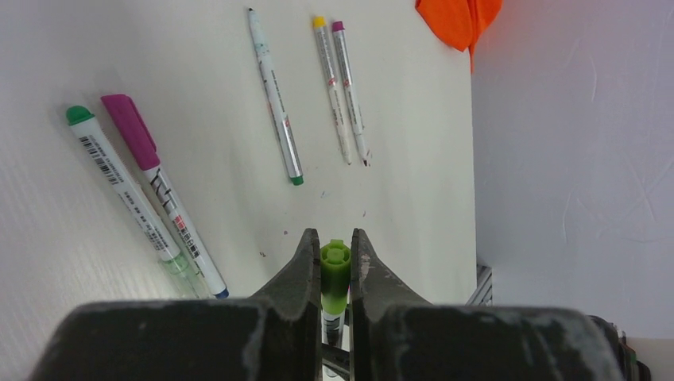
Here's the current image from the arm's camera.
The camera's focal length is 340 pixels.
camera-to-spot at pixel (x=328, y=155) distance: 12.2 inches
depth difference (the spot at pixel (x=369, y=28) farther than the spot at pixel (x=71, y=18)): 7.0 inches
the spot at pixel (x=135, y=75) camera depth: 7.3 inches
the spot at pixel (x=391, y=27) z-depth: 14.5 inches
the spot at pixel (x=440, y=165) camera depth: 19.6 inches
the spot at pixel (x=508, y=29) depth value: 22.8 inches
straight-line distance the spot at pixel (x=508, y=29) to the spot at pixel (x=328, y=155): 18.4 inches
